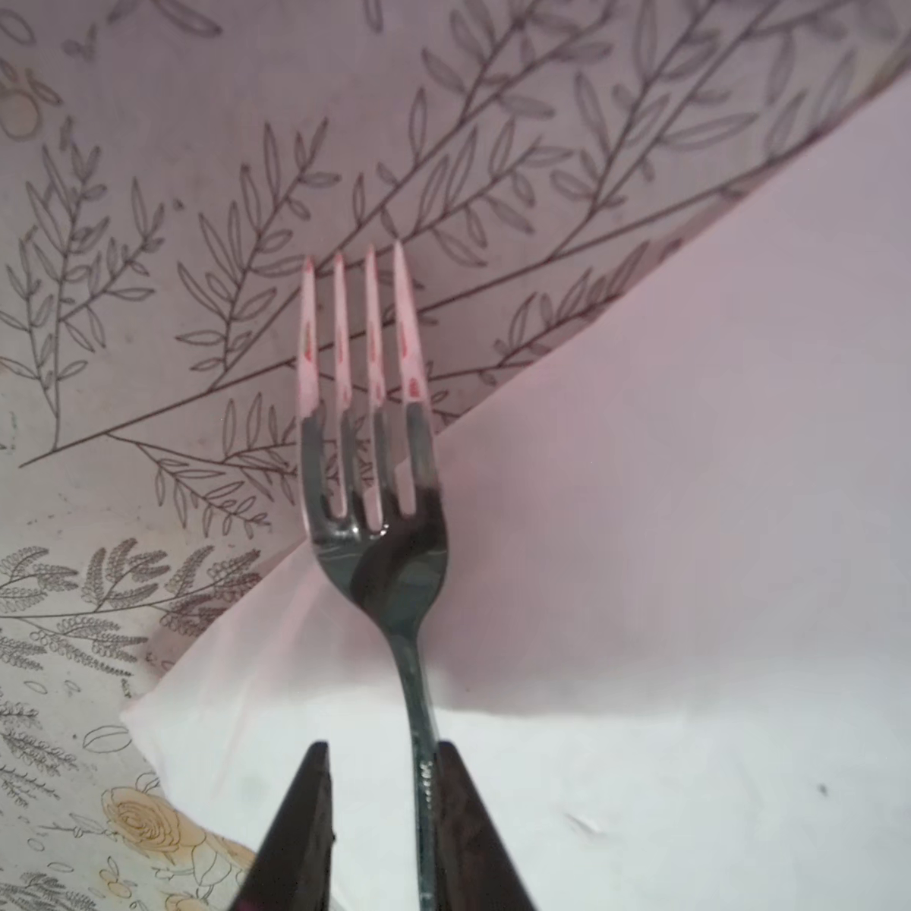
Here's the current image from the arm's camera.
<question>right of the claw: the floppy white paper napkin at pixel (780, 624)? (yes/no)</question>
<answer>Yes</answer>
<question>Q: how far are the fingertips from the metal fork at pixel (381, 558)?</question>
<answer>42 mm</answer>
